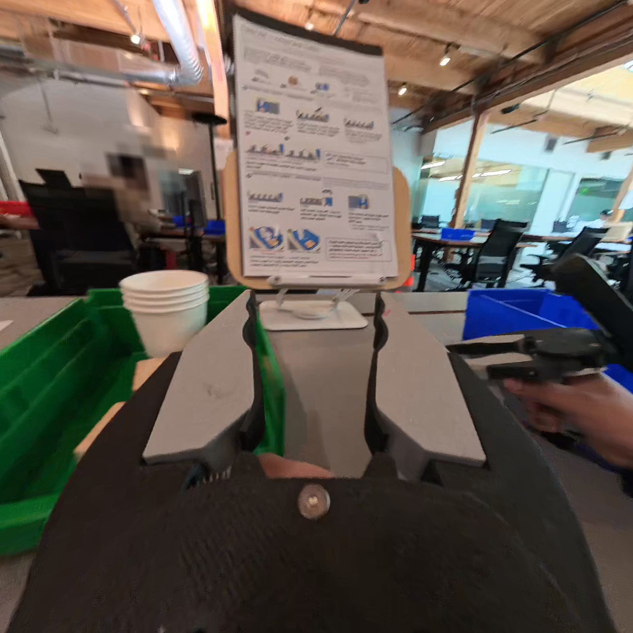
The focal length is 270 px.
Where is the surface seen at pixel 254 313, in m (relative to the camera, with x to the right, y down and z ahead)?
(-0.030, -0.001, 0.130)

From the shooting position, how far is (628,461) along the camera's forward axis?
0.243 metres

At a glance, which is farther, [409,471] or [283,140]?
[283,140]

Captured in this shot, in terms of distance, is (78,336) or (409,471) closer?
(409,471)

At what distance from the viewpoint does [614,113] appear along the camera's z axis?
15.672 ft

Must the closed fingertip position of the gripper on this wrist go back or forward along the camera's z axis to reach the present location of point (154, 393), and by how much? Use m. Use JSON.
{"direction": "back", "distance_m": 0.077}

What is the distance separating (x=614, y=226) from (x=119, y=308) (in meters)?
6.846

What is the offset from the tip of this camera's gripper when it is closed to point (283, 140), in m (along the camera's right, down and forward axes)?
(-0.056, -0.283, 0.297)

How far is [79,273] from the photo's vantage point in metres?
1.727

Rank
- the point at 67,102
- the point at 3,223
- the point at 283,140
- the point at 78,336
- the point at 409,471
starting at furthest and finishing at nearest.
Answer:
the point at 67,102, the point at 3,223, the point at 283,140, the point at 78,336, the point at 409,471

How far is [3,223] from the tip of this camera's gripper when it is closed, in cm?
272.8

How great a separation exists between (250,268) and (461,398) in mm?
403

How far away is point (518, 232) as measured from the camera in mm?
2753

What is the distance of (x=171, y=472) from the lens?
0.189 feet

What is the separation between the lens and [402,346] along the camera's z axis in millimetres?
94

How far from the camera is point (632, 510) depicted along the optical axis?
232 mm

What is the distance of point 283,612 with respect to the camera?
3.8 cm

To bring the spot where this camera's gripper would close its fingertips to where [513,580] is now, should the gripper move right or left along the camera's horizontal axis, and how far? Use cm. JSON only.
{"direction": "right", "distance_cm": 3.1}

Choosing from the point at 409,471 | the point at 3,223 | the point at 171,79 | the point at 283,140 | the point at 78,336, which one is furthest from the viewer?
the point at 171,79

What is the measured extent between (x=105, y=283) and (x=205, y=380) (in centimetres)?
219.7

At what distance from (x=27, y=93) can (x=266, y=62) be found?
24.246 feet

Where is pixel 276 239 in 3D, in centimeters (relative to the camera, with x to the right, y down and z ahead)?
(-6.7, -13.0, 44.7)

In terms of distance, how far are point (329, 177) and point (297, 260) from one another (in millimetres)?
162

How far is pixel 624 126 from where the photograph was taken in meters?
4.983

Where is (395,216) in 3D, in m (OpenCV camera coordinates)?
(0.152, -0.191, 0.509)

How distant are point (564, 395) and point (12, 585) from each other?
442 millimetres

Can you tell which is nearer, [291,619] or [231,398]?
[291,619]
